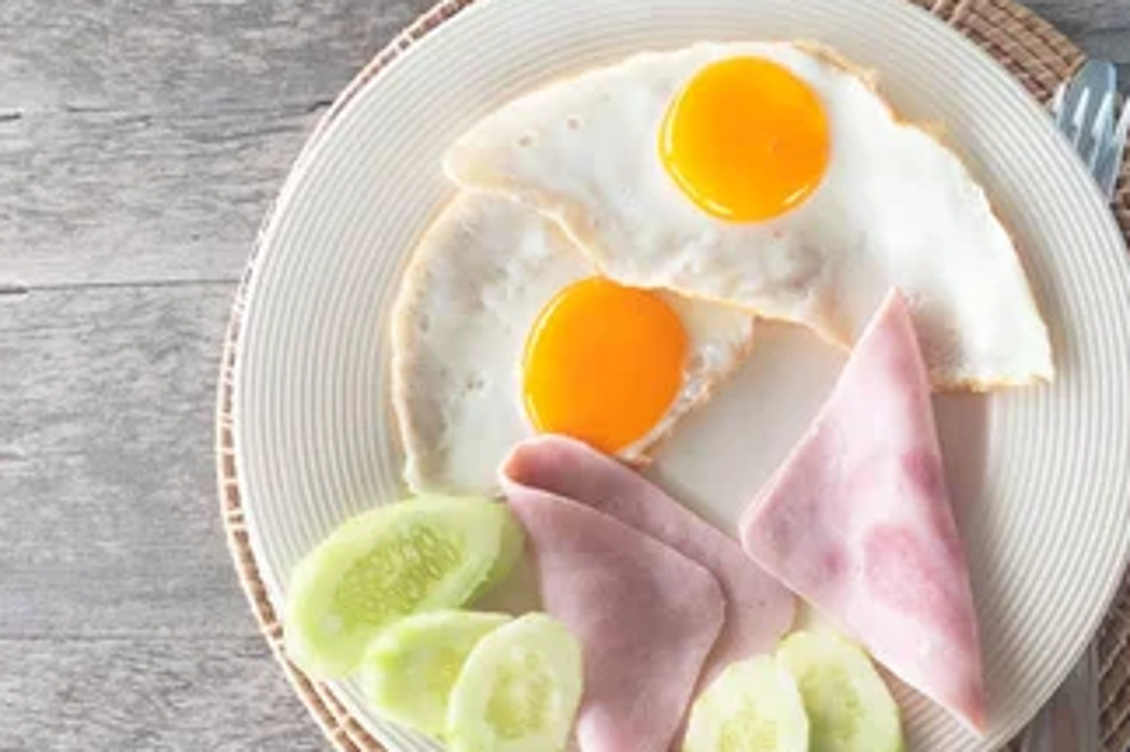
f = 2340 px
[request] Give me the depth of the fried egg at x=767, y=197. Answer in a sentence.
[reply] The photo places the fried egg at x=767, y=197 at a depth of 61.7 cm.
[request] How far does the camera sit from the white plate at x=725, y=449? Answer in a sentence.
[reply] The distance from the camera to the white plate at x=725, y=449 is 62.7 cm.
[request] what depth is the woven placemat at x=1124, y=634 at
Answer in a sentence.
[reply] Looking through the camera, the woven placemat at x=1124, y=634 is about 64.8 cm away.
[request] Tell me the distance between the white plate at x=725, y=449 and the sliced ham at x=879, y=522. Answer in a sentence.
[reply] The segment joining the white plate at x=725, y=449 and the sliced ham at x=879, y=522 has a length of 5.0 cm.
